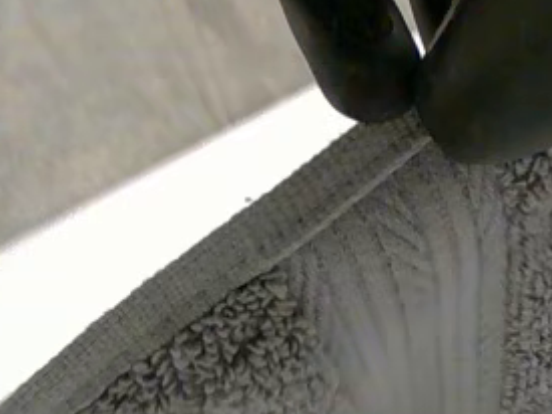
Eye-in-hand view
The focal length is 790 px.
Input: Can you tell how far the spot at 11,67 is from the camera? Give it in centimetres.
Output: 66.6 centimetres.
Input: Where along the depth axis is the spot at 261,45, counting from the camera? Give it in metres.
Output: I'd say 0.751 metres.
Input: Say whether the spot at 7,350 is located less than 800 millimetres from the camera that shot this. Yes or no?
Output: Yes
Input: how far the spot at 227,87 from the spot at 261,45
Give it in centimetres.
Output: 5.2 centimetres
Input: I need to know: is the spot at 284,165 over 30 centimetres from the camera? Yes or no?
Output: Yes
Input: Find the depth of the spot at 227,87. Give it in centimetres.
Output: Its depth is about 74.8 centimetres.
